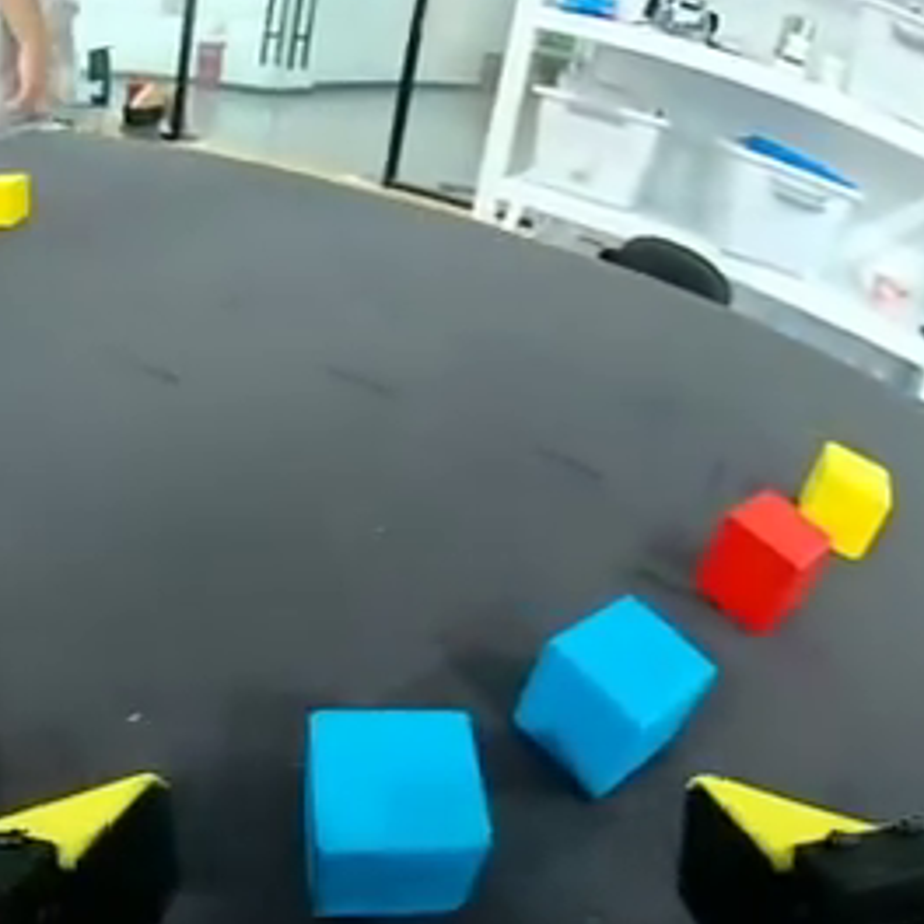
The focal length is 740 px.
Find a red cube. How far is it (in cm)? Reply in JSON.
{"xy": [768, 551], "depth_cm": 20.7}
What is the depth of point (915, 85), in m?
1.06
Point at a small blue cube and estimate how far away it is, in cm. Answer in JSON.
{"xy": [614, 691], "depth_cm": 14.9}
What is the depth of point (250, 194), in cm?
50.1
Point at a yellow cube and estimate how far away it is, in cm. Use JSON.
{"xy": [845, 491], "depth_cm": 25.6}
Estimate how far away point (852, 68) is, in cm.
112.4
